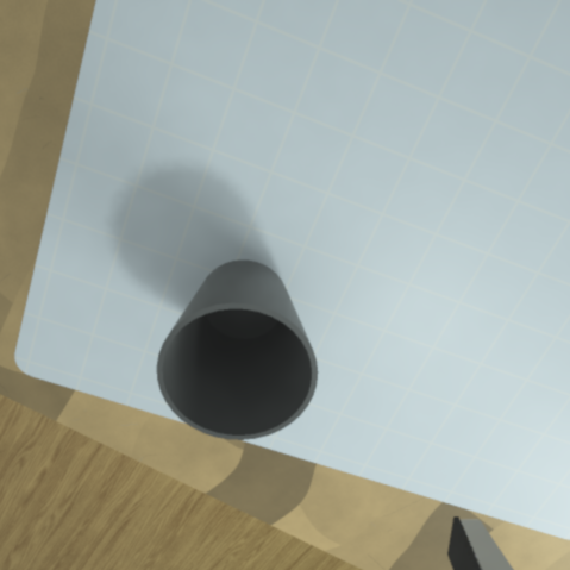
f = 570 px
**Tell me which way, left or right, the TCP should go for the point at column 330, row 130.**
right

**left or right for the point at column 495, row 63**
right

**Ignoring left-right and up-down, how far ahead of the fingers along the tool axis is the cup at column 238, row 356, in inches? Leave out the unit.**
8.1

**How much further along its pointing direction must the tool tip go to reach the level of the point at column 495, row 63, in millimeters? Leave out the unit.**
226

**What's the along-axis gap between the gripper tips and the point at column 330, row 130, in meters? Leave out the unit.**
0.228

